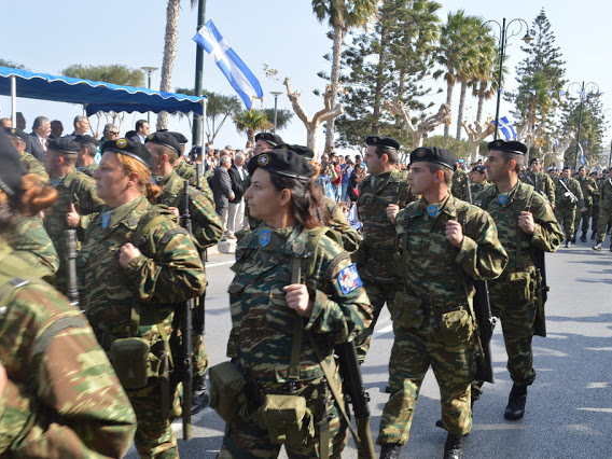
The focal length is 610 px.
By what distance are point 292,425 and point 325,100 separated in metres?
17.3

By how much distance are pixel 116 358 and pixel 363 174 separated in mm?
14808

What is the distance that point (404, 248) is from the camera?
160 inches

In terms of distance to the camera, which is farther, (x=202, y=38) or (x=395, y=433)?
(x=202, y=38)

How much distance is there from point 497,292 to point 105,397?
406 cm

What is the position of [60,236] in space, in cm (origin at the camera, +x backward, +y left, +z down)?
(-491, 196, 6)

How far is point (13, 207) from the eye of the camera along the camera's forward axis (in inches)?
57.2

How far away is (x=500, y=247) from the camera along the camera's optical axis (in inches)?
156

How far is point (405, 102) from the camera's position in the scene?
151ft

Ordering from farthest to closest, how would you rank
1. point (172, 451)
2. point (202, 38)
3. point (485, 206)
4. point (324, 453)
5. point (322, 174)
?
point (322, 174) → point (202, 38) → point (485, 206) → point (172, 451) → point (324, 453)

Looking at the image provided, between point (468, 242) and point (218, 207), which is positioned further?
point (218, 207)

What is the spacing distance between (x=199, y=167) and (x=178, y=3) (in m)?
12.9

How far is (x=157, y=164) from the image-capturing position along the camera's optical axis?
18.1 feet

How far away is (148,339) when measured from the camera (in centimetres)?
328

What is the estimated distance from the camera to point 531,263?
16.6 ft

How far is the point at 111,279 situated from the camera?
317cm

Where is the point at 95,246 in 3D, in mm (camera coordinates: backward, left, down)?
(-3262, 1119, 89)

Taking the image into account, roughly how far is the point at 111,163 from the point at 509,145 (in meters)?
3.32

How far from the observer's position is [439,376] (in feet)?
12.9

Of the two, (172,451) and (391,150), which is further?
(391,150)

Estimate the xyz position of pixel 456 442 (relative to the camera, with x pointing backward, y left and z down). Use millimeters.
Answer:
(-3966, -974, 1379)

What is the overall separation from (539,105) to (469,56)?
20.2 metres

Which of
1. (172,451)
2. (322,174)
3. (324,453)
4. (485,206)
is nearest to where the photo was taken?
(324,453)
